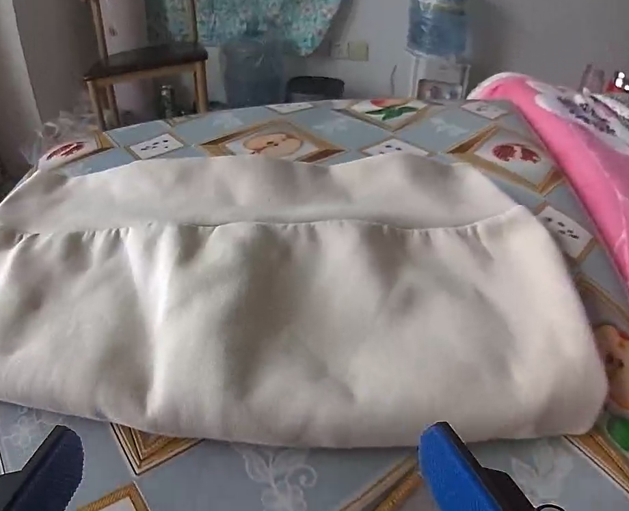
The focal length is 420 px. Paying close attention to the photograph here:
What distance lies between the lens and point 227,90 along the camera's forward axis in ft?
5.781

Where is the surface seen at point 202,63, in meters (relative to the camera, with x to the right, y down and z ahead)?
(-0.339, -0.641, 1.243)

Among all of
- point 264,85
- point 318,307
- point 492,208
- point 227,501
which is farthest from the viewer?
point 264,85

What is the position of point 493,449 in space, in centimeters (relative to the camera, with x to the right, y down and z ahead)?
(11.3, 11.2, 22.0)

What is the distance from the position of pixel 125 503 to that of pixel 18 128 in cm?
178.8

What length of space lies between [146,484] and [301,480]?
8.1cm

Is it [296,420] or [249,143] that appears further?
[249,143]

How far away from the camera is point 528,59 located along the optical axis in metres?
1.688

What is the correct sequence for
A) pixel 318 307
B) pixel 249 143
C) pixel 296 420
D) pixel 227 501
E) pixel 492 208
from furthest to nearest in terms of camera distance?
pixel 249 143, pixel 492 208, pixel 318 307, pixel 296 420, pixel 227 501

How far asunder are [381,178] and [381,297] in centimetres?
15.8

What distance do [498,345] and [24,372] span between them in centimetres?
31.1

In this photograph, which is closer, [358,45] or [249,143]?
[249,143]

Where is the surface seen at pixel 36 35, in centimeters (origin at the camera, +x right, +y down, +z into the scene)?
(-103.5, -92.9, 123.4)

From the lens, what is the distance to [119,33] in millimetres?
1478

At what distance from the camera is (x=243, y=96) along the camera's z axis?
5.707 feet

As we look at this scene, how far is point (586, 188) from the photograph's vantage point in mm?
425

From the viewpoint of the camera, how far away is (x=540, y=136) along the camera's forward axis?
542 millimetres

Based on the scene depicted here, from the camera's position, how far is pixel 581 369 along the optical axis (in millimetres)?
228

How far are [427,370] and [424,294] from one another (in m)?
0.068

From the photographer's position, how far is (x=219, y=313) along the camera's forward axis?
0.267m

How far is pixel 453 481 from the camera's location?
0.285 feet

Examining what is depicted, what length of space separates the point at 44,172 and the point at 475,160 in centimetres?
50.2

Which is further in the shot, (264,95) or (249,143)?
(264,95)
